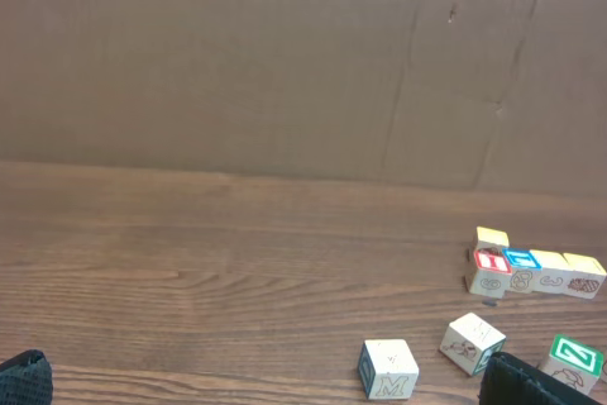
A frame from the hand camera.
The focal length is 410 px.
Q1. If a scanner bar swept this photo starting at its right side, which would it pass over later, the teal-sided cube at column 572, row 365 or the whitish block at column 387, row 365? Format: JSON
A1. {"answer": "the whitish block"}

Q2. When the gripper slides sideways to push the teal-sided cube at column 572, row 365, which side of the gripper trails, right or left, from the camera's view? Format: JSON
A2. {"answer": "left"}

